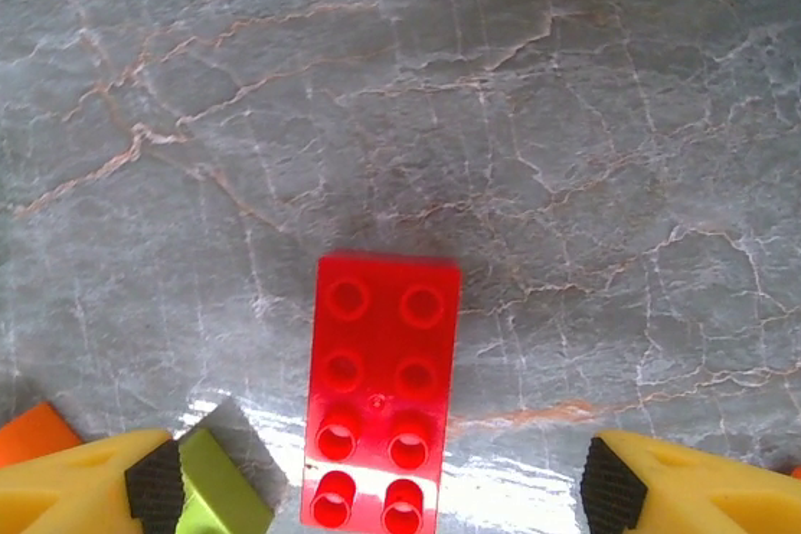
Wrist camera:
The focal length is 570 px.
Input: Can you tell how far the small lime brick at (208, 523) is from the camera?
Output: roughly 13.2 centimeters
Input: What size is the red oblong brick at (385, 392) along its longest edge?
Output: roughly 6.4 centimeters
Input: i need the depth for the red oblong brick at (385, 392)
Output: roughly 12.5 centimeters
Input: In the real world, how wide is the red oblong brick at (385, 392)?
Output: roughly 3.2 centimeters
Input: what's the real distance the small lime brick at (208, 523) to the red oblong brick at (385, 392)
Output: roughly 5.4 centimeters
